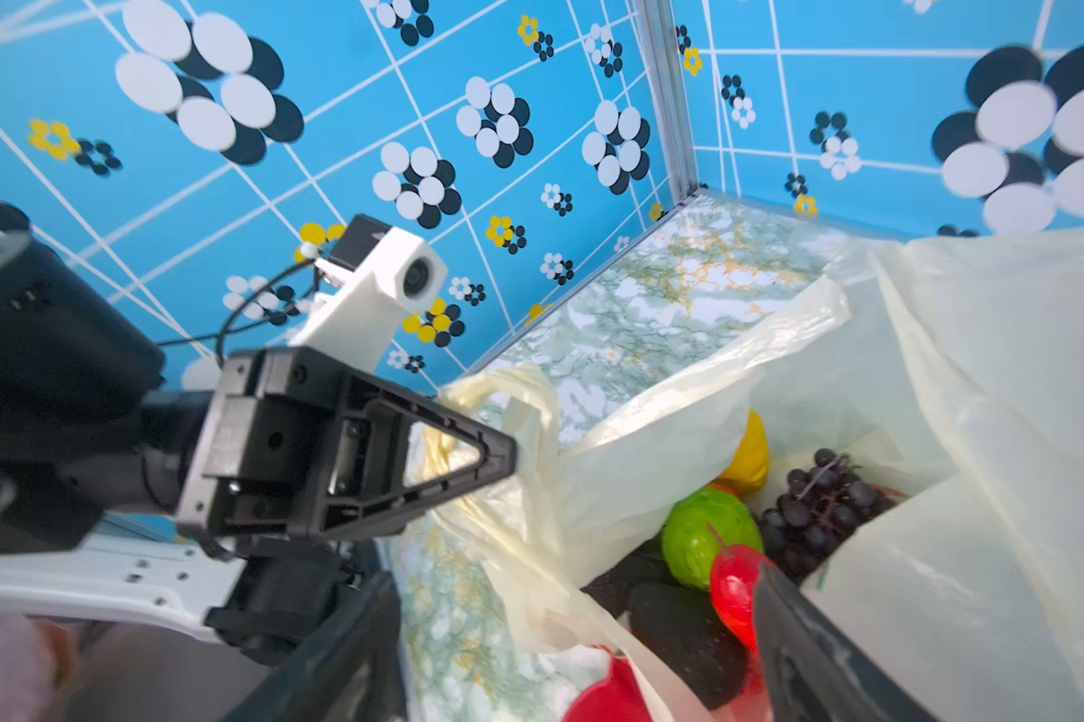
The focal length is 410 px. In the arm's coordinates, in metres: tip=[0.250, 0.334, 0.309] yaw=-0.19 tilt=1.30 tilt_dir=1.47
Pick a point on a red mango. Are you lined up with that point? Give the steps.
Red mango: pixel (733, 591)
Spot straight below the gripper: (667, 697)
Gap right in the picture ~ 0.039 m
Gap up in the picture ~ 0.053 m
Picture right, in the arm's axes = (cos(yaw), sin(yaw)) = (cos(-0.19), sin(-0.19)) = (0.982, -0.189)
Picture up, in the arm's axes = (-sin(yaw), cos(yaw)) = (0.189, 0.982)
Move = gap right * picture right + gap up * picture up = 0.039 * (0.982, -0.189) + 0.053 * (0.189, 0.982) = (0.048, 0.045) m
New position = tip + move = (0.250, 0.334) + (0.048, 0.045) = (0.298, 0.379) m
Distance to move = sqrt(0.048**2 + 0.045**2) = 0.066 m
Lined up (within 0.02 m)? 0.066 >= 0.02, so no
